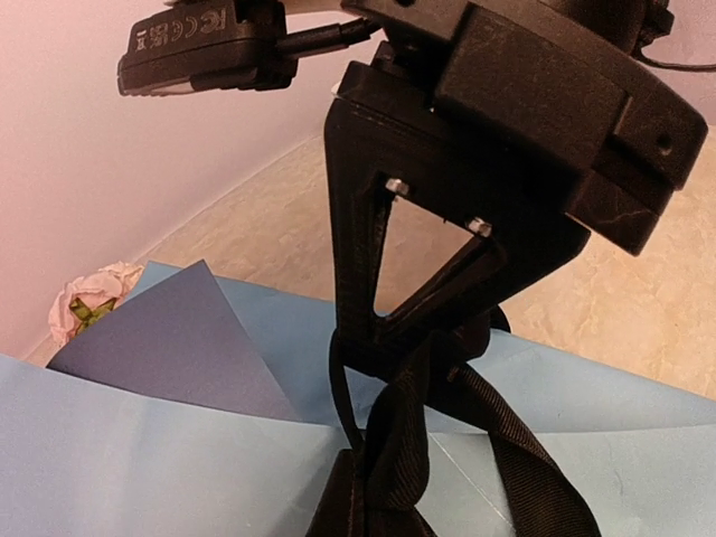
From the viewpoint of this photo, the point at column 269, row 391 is 0.12 m away.
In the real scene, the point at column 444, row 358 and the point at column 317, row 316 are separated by 0.14 m, point to point.
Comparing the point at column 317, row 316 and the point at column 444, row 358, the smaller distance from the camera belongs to the point at column 444, row 358.
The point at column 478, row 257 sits 0.10 m from the camera.
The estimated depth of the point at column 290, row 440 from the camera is 0.11 m.
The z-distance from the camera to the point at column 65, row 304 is 0.24 m.
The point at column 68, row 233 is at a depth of 0.43 m.
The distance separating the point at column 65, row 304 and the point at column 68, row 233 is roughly 0.26 m.
